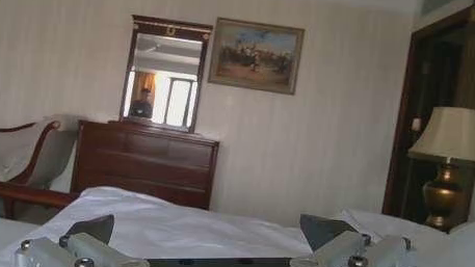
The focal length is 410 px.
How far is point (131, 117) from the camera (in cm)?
365.0
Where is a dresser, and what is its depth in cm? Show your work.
Pixel: (144, 165)
Edge pixels: (76, 153), (214, 169)
Size in the image = √((214 - 76)² + (169 - 153)²) = 139 px
Actual size ≈ 110.2 cm
Distance from the camera = focal length · actual size / size in the image = 410 · 110.2 / 139 = 325.1 cm
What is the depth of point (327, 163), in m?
3.585
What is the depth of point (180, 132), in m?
3.500
